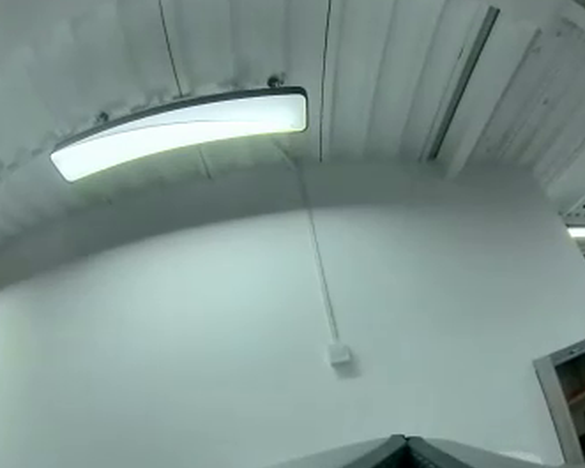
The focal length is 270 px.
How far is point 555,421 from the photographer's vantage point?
62.6 centimetres

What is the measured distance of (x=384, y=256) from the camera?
1329mm

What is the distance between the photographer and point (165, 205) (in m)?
1.724

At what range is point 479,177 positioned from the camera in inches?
65.91

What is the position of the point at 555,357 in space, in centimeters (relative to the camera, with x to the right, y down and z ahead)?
(126.6, 55.8, 77.4)

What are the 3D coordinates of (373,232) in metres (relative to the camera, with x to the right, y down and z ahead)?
(0.432, -0.020, 1.432)

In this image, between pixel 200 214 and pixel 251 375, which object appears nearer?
pixel 251 375

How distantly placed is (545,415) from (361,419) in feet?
3.162

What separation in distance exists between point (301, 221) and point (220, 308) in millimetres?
611

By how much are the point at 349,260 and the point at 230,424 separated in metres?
0.930

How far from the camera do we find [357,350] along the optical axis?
105.9cm

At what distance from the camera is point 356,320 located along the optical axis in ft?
3.752

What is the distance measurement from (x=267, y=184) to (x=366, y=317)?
100.2cm

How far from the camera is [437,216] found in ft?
4.810

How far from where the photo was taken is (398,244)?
1366 mm

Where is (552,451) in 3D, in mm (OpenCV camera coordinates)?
(1159, 1000, 557)

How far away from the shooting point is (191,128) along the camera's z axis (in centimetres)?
118.5

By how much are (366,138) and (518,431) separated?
6.223ft

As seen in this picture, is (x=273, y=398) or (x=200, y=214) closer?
(x=273, y=398)

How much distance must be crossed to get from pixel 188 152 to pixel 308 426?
5.274ft

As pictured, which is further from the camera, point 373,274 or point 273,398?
point 373,274
